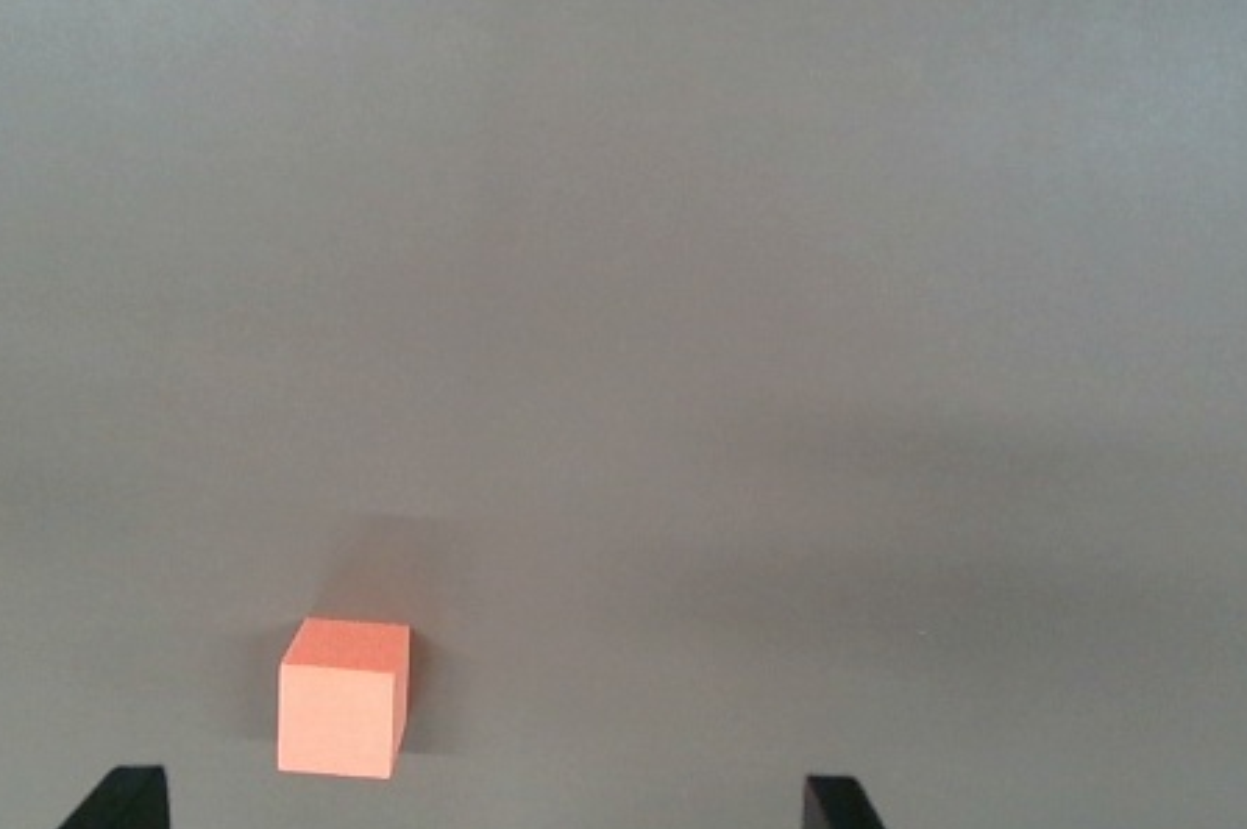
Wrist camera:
Would the orange block at [346, 669] sit on the left once the photo is rotated through 180 degrees?

No

If the goal is to get the orange block at [346, 669] farther from the photo's vertical midline, should I tap its left or right side?

Right

